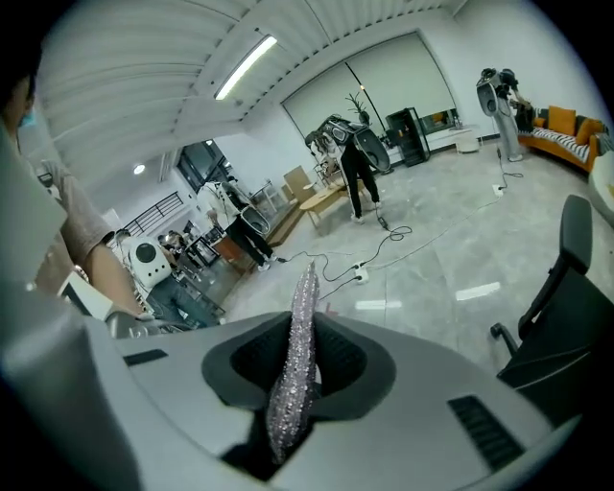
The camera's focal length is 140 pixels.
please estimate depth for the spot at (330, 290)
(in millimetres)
From the lens, the spot at (330, 290) is about 1211 mm away.
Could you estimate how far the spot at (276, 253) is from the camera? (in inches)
The estimated depth of the spot at (276, 253) from the camera is 96.0 in.
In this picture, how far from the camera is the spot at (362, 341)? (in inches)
The estimated depth of the spot at (362, 341) from the camera is 2.5 in.
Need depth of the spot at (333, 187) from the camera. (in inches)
The spot at (333, 187) lies at roughly 80.3 in from the camera.
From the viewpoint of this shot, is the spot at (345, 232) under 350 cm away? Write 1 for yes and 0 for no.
1
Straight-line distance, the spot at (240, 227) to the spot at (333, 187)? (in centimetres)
The 3D distance between the spot at (240, 227) and the spot at (333, 187) comes to 145.7 cm.
